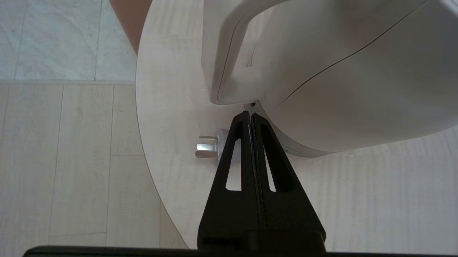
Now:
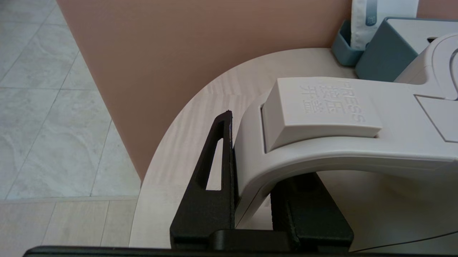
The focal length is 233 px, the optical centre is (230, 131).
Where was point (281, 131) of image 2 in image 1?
moved
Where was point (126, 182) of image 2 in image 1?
[127, 68]
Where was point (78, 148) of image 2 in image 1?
[72, 31]
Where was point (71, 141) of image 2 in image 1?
[63, 22]
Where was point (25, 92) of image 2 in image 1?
out of view
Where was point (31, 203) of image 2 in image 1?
[40, 84]
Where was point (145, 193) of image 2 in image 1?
[145, 40]
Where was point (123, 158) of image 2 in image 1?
[121, 43]
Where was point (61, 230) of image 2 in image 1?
[74, 108]
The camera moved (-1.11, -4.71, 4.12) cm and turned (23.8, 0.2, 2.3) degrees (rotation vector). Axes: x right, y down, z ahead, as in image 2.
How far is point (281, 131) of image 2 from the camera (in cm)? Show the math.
Same point in image 1: it moved, so can't triangulate
Estimated depth ≈ 7.5 cm
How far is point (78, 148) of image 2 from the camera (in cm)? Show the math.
Same point in image 1: (72, 31)
Lens distortion: small
With the camera's turn undone = (72, 31) rotated by (-23.8, -0.2, -2.3) degrees = (81, 139)
Disparity in y = 139 - 148 = -9 px, too small to triangulate
Estimated depth ≈ 107.2 cm
